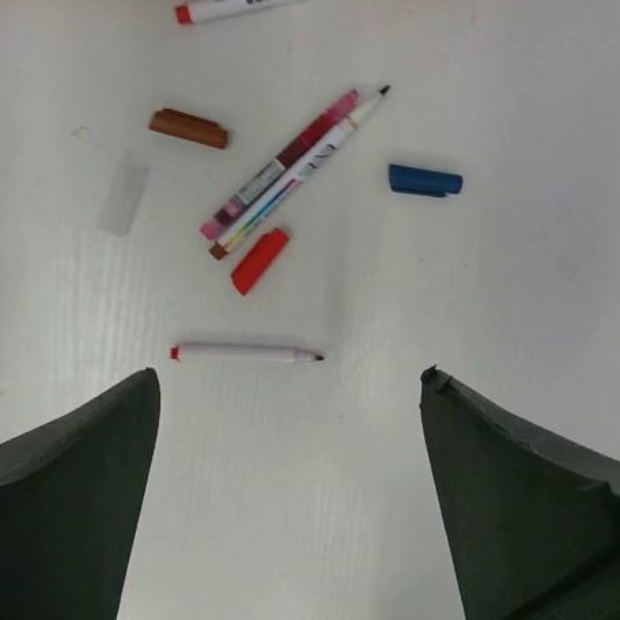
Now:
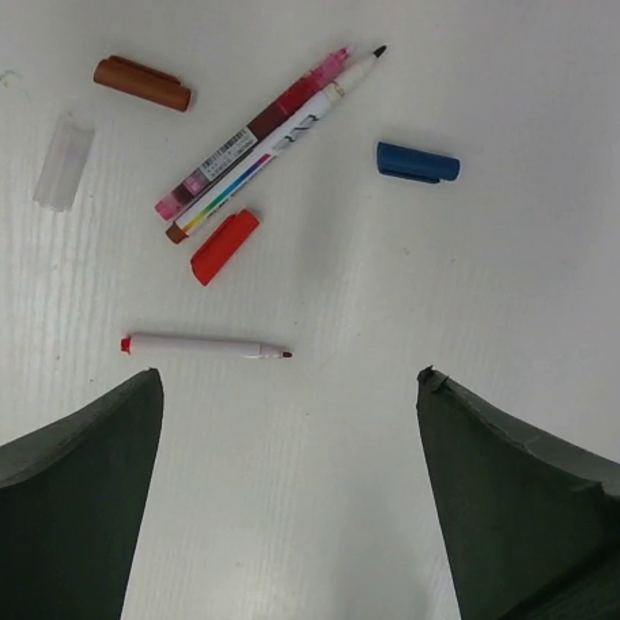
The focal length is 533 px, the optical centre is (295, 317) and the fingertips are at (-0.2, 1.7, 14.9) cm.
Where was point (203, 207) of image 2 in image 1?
[240, 226]
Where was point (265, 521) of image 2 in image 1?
[306, 526]
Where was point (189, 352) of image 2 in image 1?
[231, 359]
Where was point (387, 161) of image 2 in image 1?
[397, 180]
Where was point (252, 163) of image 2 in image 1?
[281, 188]
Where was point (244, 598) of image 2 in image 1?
[288, 612]
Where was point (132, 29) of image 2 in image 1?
[180, 85]
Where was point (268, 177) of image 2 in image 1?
[295, 199]
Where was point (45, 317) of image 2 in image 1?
[105, 331]
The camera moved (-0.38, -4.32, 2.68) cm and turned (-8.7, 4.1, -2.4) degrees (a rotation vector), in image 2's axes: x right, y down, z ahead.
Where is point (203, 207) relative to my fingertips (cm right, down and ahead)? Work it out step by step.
Match in image 1: (240, 226)
Lens distortion: small
Without the rotation = (240, 226) rotated by (8.7, -4.1, 2.4) degrees = (204, 135)
Shift in y = 135 - 207 = -72 px
Pixels from centre = 135 - 317 = -182 px
Depth = (focal length * move down - pixels from centre * move ahead) / shift = (533 * (-4.32) - (-182) * 2.68) / (-72) = (-2302.56 - (-487.76)) / (-72) = -1814.8 / (-72) = 25.2 cm
Right of the camera = (x - centre x) * depth / focal length = (203 - 295) * 25.2 / 533 = -4.3 cm
Down from the camera = (y - centre y) * depth / focal length = (207 - 317) * 25.2 / 533 = -5.2 cm
From the fingertips = (right, down, depth) - fingertips = (-4.3, -5.2, 25.2) - (-0.2, 1.7, 14.9) = (-4.1, -6.9, 10.3) cm
Would the fingertips close on that exact spot? no
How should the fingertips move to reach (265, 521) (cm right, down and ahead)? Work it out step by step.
Match in image 1: (306, 526)
Lens distortion: small
Without the rotation = (306, 526) rotated by (8.7, -4.1, 2.4) degrees = (261, 437)
Shift in y = 437 - 521 = -84 px
Pixels from centre = 437 - 317 = 120 px
Depth = (focal length * move down - pixels from centre * move ahead) / shift = (533 * (-4.32) - 120 * 2.68) / (-84) = (-2302.56 - 321.6) / (-84) = -2624.16 / (-84) = 31.2 cm
Right of the camera = (x - centre x) * depth / focal length = (265 - 295) * 31.2 / 533 = -1.8 cm
Down from the camera = (y - centre y) * depth / focal length = (521 - 317) * 31.2 / 533 = 11.9 cm
From the fingertips = (right, down, depth) - fingertips = (-1.8, 11.9, 31.2) - (-0.2, 1.7, 14.9) = (-1.6, 10.2, 16.3) cm
Would the fingertips close on that exact spot? no
